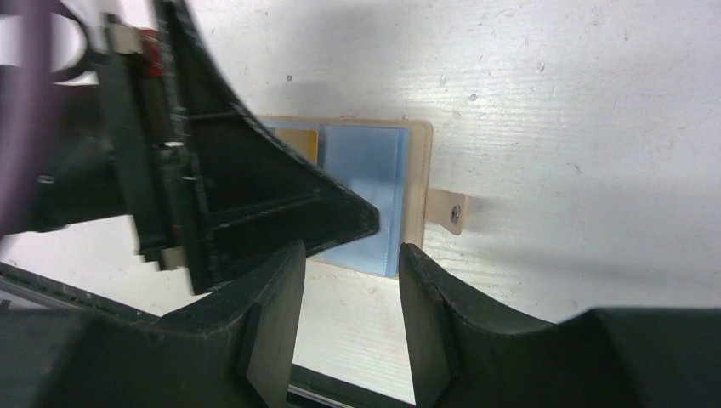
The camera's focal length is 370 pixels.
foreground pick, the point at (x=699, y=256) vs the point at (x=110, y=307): point at (x=699, y=256)
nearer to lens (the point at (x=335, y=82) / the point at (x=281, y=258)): point at (x=281, y=258)
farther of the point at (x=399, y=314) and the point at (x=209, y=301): point at (x=399, y=314)
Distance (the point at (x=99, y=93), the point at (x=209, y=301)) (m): 0.084
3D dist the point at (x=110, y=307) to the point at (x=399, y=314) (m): 0.335
